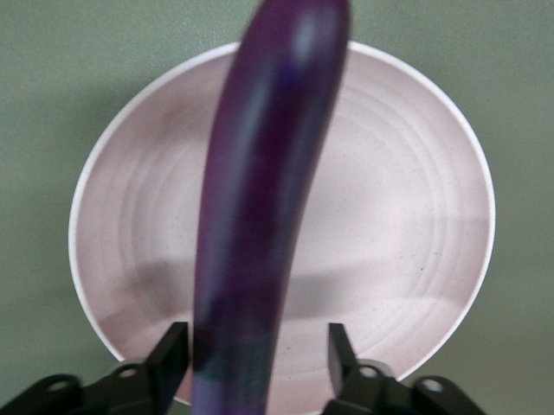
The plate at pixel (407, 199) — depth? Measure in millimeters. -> 169 mm.
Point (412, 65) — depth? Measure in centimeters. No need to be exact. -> Maybe 16 cm.
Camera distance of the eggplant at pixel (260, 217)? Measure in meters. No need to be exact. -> Around 0.12 m.
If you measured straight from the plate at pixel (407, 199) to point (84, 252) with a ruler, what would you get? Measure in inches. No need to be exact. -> I'd say 6 in.
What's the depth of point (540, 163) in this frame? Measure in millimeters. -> It's about 179 mm away.
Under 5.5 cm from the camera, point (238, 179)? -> No
